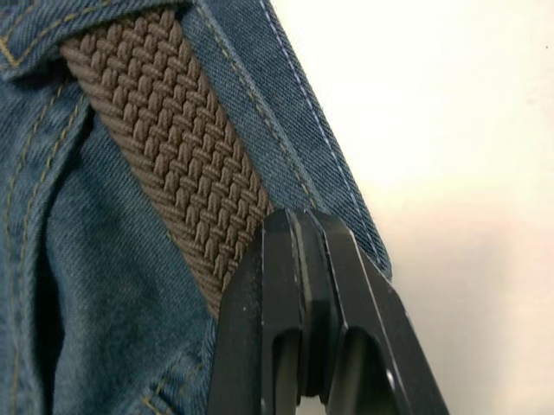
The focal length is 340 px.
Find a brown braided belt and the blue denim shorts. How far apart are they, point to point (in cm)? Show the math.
Brown braided belt: pixel (137, 69), depth ≈ 8.2 cm
Blue denim shorts: pixel (108, 328), depth ≈ 8.8 cm
Offset across the image ≈ 6.6 cm
Depth offset = 8.8 - 8.2 = 0.6 cm
Straight-line distance = √(offset across the image² + depth offset²) = √(6.6² + 0.6²) = 6.6 cm
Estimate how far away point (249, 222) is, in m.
0.091
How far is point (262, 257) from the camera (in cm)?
6.7
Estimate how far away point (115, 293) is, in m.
0.089
